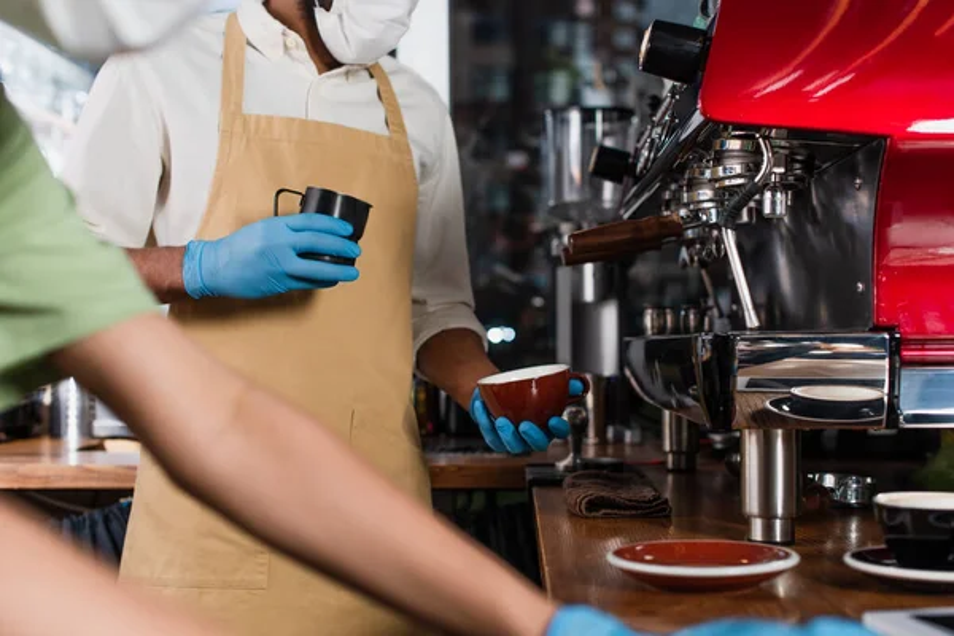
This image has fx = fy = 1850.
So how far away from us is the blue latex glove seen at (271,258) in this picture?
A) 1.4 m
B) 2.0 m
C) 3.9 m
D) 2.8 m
B
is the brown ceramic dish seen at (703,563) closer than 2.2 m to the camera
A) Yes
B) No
A
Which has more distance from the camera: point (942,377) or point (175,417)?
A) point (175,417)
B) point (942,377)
B
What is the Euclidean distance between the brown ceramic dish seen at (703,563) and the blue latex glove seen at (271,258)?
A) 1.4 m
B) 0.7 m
B
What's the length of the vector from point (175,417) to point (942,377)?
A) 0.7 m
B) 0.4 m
A
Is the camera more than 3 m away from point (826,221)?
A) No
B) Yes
A
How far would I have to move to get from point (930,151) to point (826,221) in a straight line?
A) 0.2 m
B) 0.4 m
A
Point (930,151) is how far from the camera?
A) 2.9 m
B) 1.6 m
B
